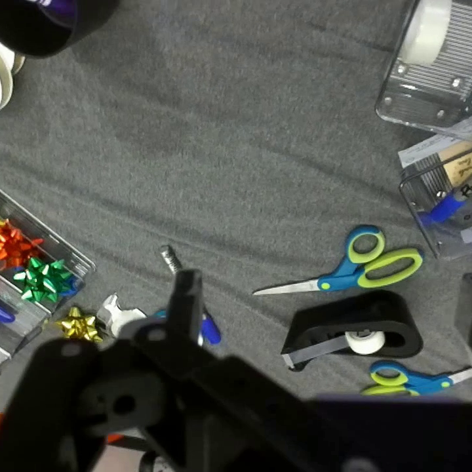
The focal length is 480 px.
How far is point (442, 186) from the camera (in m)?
0.461
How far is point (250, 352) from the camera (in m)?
0.690
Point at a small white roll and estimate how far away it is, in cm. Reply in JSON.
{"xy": [365, 341], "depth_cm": 55.4}
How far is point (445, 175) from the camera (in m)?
0.452
